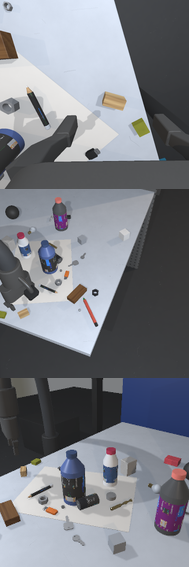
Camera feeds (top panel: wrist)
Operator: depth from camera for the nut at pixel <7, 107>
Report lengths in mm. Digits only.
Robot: 224
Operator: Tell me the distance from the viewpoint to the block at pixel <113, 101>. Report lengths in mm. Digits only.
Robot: 189
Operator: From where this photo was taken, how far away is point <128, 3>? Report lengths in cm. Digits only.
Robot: 73.8
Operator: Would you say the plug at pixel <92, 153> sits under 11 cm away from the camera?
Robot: No
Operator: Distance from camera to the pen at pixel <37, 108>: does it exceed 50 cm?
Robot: No
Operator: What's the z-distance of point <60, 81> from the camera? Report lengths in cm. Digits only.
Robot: 20.7
